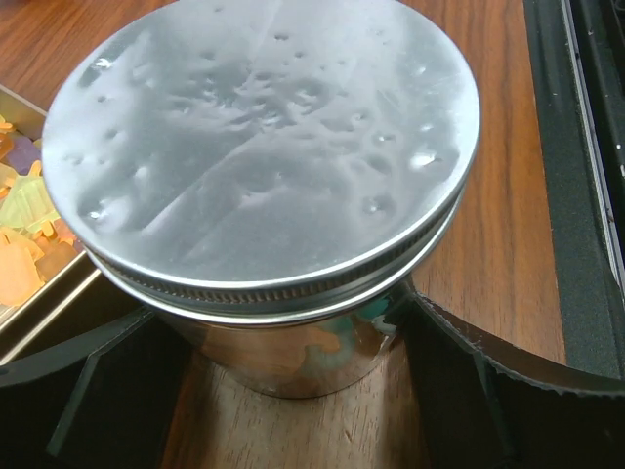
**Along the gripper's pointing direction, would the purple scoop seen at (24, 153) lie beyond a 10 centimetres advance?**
nope

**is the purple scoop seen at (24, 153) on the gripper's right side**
nope

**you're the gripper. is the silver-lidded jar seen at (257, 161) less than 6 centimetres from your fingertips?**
nope

